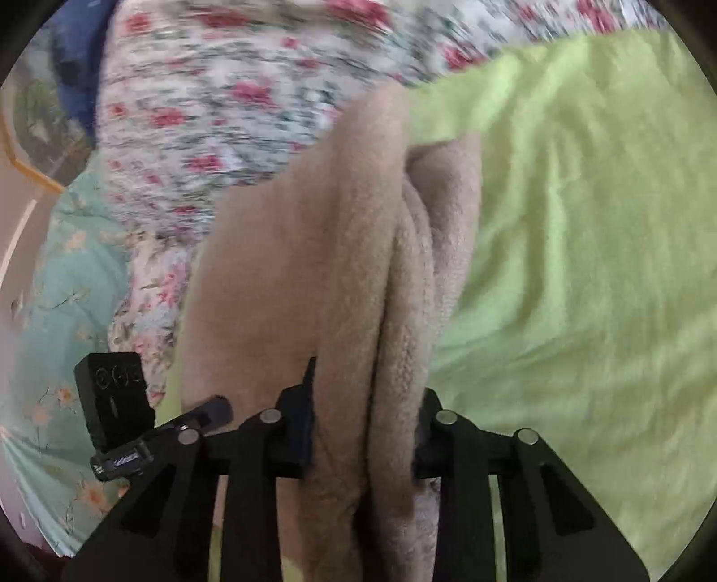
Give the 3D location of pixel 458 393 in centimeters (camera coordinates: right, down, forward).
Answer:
(5.0, 4.8, 12.1)

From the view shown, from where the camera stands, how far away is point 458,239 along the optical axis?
0.10m

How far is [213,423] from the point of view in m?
0.17

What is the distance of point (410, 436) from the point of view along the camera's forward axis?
0.241 ft

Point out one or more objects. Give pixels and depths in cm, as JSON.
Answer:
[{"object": "green sheet", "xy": [583, 224], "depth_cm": 8.7}]

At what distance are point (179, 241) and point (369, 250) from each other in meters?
0.63

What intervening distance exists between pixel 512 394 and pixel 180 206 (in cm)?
53.1

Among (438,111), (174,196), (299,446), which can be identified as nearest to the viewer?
(299,446)

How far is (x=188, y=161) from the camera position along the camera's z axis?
301 mm

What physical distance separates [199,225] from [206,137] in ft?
0.89

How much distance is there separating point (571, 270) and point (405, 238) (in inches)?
3.00

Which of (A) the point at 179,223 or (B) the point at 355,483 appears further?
(A) the point at 179,223

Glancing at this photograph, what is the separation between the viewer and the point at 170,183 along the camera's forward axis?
33.3 cm

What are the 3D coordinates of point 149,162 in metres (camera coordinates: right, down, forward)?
(-0.311, -0.200, 0.294)

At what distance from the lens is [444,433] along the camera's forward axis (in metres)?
0.07

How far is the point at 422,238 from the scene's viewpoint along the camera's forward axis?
89 mm

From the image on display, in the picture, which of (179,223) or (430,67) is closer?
(430,67)

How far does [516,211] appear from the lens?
0.373 ft
